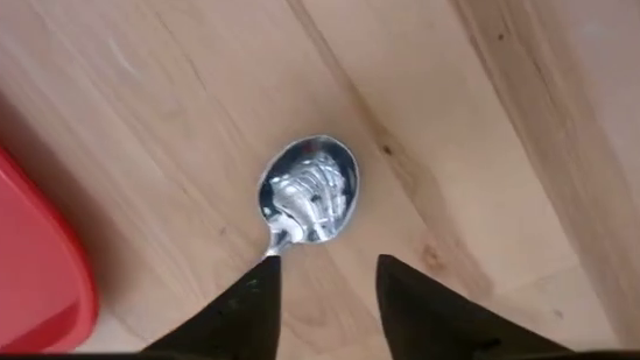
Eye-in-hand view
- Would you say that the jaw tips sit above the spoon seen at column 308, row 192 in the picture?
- No.
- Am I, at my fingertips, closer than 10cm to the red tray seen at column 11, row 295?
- No.
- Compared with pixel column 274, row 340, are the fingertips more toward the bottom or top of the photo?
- Top.
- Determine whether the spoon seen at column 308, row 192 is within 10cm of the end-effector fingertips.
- Yes.
